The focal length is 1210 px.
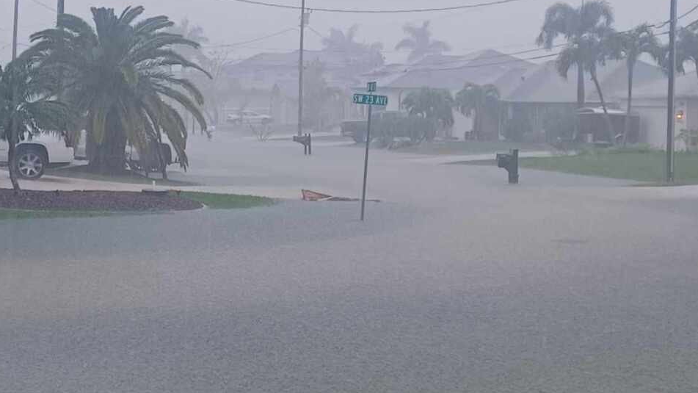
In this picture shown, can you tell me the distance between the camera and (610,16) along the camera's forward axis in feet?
213

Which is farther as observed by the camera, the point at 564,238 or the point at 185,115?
the point at 185,115

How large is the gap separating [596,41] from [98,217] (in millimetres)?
46080

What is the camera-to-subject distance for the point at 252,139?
64684 mm

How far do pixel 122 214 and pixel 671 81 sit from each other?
20.5 metres

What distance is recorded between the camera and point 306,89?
2939 inches

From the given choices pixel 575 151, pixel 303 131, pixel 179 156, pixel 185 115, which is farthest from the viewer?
pixel 303 131

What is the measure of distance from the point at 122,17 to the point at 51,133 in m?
4.94

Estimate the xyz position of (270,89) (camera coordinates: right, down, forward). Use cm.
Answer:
(-499, -681, 7703)

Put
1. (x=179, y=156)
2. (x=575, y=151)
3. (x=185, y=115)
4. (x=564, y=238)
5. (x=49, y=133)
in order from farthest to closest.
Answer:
(x=575, y=151), (x=185, y=115), (x=179, y=156), (x=49, y=133), (x=564, y=238)

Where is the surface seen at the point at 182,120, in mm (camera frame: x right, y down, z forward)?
(-4247, -1927, 30862)

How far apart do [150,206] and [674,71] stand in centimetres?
2014

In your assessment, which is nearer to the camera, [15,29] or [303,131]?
[15,29]

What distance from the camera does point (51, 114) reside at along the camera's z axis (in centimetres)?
2136

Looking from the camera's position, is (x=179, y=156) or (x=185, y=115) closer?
(x=179, y=156)

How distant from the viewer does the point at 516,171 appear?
34.4 meters

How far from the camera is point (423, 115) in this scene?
205ft

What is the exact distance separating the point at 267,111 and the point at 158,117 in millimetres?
44719

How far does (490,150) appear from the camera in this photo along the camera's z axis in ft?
183

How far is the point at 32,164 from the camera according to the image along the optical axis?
2712 cm

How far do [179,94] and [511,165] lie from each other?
32.1 ft

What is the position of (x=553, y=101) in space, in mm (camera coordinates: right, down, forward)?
(11198, -5181, 66657)

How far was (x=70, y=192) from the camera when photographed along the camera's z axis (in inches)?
911
